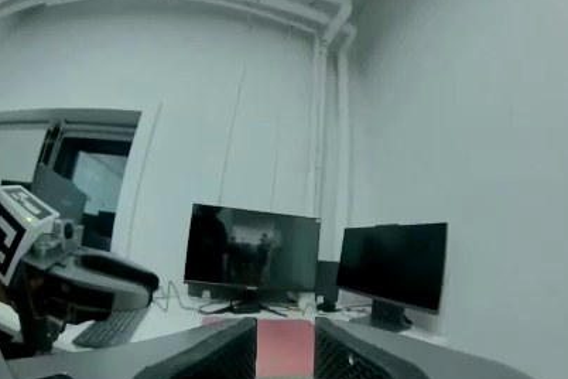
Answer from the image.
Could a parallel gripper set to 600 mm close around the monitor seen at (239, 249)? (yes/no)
yes

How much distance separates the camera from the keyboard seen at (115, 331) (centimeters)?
51.2

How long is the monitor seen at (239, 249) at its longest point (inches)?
24.2

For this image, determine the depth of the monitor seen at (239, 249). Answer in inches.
38.0

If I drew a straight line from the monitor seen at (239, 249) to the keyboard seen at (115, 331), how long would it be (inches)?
23.2

